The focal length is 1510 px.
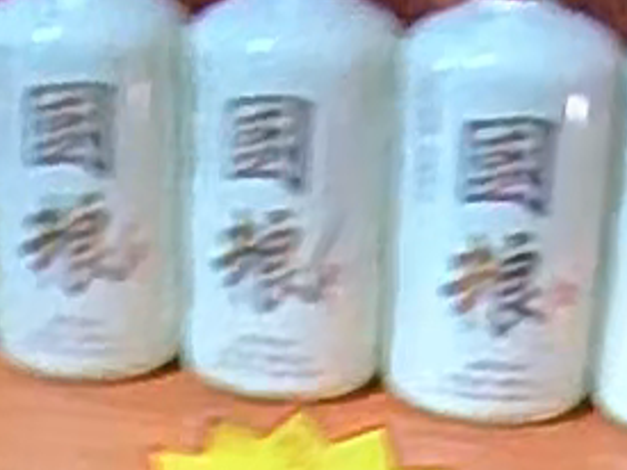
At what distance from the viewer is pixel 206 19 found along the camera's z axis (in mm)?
570

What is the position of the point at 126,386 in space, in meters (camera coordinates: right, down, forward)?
(-0.074, 0.060, 0.596)

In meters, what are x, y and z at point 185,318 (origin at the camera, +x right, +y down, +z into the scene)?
(-0.049, 0.032, 0.581)

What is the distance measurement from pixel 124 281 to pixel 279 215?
0.223ft

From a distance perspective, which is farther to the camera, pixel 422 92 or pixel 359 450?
pixel 422 92

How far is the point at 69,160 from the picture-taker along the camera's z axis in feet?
1.888

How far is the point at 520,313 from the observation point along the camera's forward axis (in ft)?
1.825

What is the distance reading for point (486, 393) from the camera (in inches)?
22.24

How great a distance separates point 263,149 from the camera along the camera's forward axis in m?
0.559

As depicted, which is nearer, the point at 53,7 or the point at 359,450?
the point at 359,450

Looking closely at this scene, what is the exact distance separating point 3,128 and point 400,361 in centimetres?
17.5

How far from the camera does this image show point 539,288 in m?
0.554

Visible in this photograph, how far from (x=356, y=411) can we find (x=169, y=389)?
0.074 meters

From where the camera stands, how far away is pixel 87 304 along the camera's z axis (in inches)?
23.17

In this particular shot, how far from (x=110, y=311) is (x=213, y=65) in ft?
0.340

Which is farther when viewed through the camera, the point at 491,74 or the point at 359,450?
the point at 491,74

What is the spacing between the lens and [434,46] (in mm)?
552

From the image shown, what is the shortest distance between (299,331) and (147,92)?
106 mm

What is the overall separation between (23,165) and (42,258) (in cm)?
3.7

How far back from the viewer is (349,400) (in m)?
0.588

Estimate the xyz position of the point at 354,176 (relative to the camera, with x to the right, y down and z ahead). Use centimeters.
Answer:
(1.5, -2.1, 55.8)
